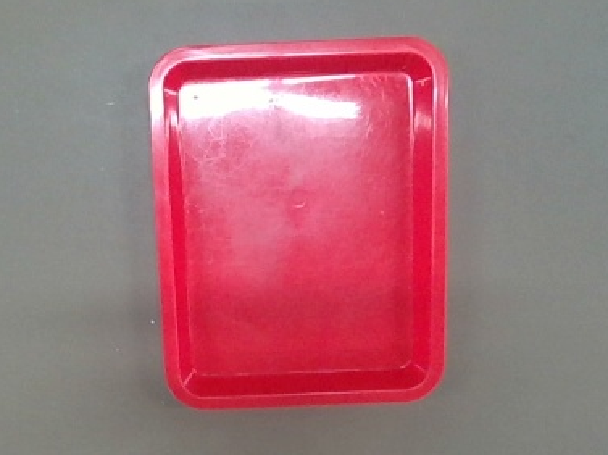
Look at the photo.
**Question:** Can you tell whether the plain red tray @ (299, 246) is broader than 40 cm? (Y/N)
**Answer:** N

